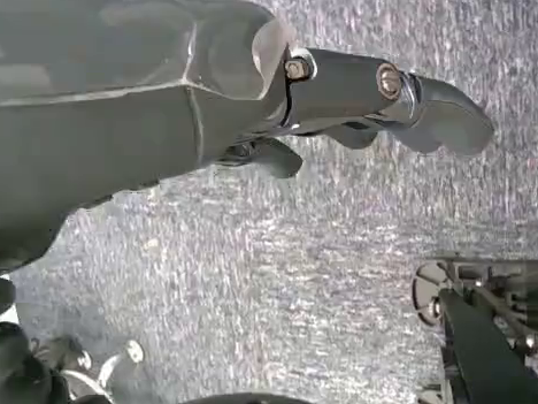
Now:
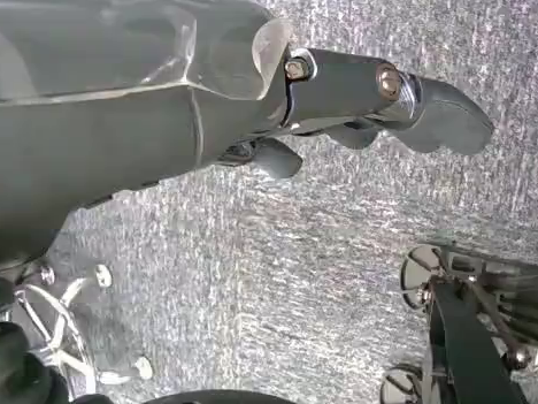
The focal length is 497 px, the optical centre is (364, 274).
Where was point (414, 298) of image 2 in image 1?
[428, 315]
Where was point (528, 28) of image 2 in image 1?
[484, 38]
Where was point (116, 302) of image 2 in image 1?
[150, 374]
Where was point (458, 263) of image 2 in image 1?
[464, 272]
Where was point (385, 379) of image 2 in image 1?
[418, 403]
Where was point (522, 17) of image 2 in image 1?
[477, 30]
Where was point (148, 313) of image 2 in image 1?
[182, 380]
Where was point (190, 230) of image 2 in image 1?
[208, 291]
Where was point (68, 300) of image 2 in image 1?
[104, 380]
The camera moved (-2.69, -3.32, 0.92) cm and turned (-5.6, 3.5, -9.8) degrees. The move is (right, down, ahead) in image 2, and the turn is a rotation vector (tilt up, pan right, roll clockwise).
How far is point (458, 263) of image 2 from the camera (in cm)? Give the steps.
In image 1: (464, 272)
Lens distortion: small
Corrected for the turn = (464, 272) rotated by (5.6, -3.5, 9.8) degrees = (436, 238)
Parallax in y = 238 - 263 = -25 px
Pixels from centre = 238 - 274 = -36 px
Depth = (focal length * move down - pixels from centre * move ahead) / parallax = (497 * (-3.32) - (-36) * 0.92) / (-25) = (-1650.04 - (-33.12)) / (-25) = -1616.92 / (-25) = 64.7 cm
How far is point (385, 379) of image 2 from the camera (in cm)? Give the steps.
In image 1: (418, 403)
Lens distortion: small
Corrected for the turn = (418, 403) rotated by (5.6, -3.5, 9.8) degrees = (369, 357)
Parallax in y = 357 - 379 = -22 px
Pixels from centre = 357 - 274 = 83 px
Depth = (focal length * move down - pixels from centre * move ahead) / parallax = (497 * (-3.32) - 83 * 0.92) / (-22) = (-1650.04 - 76.36) / (-22) = -1726.4 / (-22) = 78.5 cm
